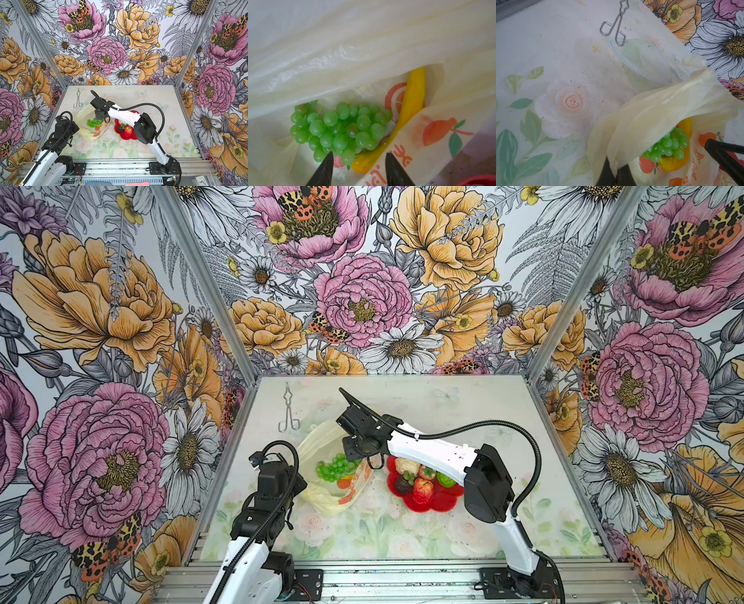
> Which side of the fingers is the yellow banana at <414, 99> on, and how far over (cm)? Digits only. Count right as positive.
7.9
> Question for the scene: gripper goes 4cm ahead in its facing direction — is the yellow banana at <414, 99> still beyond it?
yes
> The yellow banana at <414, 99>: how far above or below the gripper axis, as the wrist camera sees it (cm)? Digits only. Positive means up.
0.7
